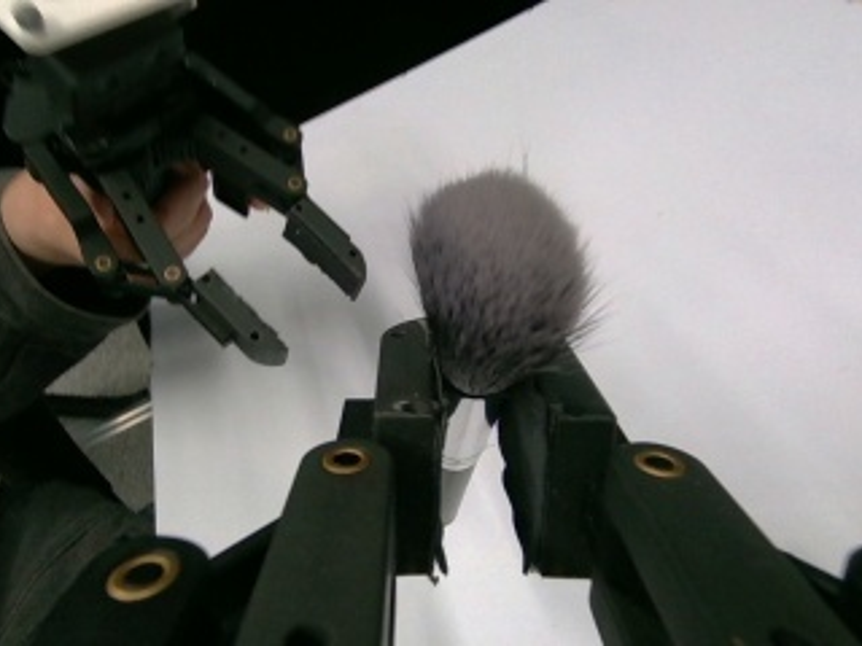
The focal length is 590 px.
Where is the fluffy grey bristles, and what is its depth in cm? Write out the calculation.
Position in the image: (496, 270)
Opposite edges: (421, 304), (583, 252)
Size in the image = √((583 − 421)² + (304 − 252)²) = 170 px
True size ≈ 2.4 cm
Depth = focal length × true size ÷ size in the image = 590 × 2.4 ÷ 170 = 8.3 cm
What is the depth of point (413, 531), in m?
0.077
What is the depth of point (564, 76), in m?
0.425
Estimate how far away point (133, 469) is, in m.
1.208
